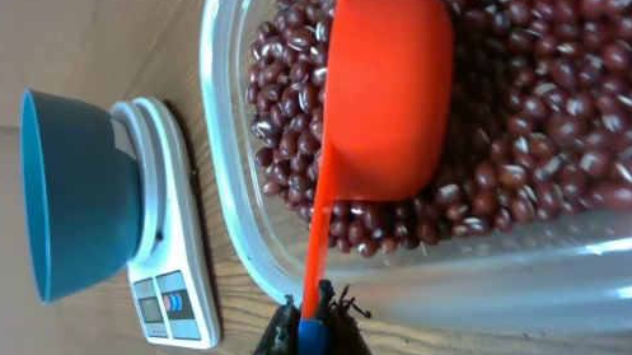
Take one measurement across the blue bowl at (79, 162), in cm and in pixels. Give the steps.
True span ≈ 13.8 cm
Edges: (75, 101), (89, 285)
Span in pixels = √((89 - 75)² + (285 - 101)²) = 185 px
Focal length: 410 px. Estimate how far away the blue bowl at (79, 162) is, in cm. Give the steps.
Depth = focal length · true span / span in pixels = 410 · 13.8 / 185 = 30.6 cm
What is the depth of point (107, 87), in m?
0.538
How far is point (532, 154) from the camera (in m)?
0.106
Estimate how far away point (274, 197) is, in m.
0.140
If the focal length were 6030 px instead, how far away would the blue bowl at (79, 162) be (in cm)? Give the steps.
Depth = focal length · true span / span in pixels = 6030 · 13.8 / 185 = 449.8 cm
